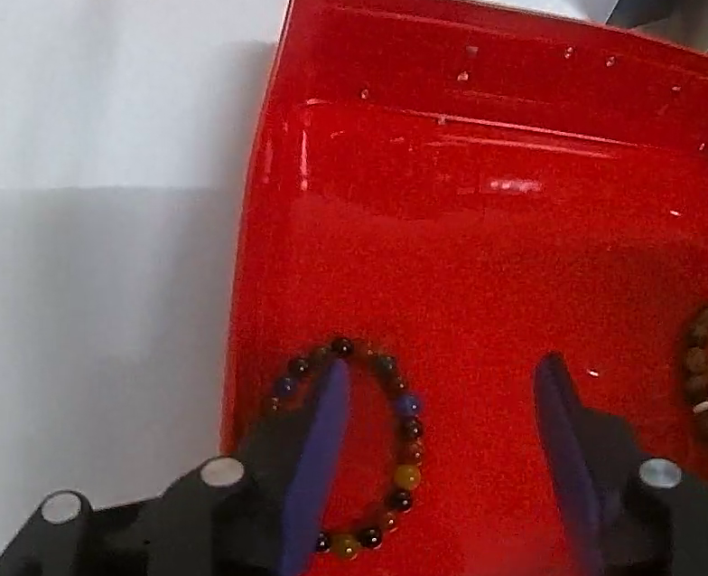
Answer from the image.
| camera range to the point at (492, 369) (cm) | 19.2 |
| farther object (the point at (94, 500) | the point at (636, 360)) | point at (636, 360) |
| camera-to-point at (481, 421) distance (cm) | 18.3 |
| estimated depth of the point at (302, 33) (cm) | 18.6 |
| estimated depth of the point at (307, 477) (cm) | 9.1 |
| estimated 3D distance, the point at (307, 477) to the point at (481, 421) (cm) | 10.7 |
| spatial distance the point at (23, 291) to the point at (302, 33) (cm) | 14.2 |
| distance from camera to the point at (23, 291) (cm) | 18.4 |
